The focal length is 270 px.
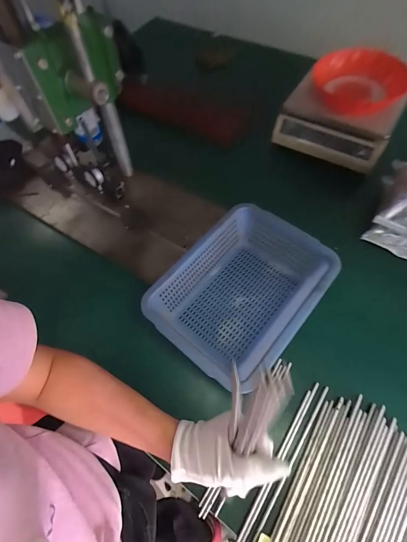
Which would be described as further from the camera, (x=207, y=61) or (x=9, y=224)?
(x=9, y=224)

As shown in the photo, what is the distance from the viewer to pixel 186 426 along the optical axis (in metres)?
0.292

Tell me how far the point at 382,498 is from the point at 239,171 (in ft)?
2.559

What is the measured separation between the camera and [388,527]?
365 millimetres

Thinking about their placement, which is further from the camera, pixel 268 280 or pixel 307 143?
pixel 307 143

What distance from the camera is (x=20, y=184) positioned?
0.655 metres

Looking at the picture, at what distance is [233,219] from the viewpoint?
0.541m

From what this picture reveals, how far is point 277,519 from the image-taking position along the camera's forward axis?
38.0cm

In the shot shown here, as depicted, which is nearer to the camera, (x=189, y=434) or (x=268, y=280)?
(x=189, y=434)

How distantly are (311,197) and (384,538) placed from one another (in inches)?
29.33

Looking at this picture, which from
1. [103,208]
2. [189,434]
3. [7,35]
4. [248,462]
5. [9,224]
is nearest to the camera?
[248,462]

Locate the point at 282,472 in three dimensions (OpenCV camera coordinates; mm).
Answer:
(70, 179, 238)

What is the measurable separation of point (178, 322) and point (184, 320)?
0.041 feet

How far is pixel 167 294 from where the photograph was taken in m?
0.490

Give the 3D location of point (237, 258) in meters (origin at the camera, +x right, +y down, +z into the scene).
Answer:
(0.074, -0.028, 0.587)

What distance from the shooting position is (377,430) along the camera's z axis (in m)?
0.419

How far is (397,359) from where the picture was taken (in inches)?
22.99

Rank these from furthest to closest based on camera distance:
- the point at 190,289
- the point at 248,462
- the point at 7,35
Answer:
the point at 190,289 → the point at 7,35 → the point at 248,462

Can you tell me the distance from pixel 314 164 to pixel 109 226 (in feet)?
1.751

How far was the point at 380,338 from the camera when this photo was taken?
1.959 feet

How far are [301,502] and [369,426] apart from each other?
0.503ft

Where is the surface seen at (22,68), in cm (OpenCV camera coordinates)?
(-24.7, -27.7, 36.7)

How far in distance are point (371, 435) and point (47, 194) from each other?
2.652 ft
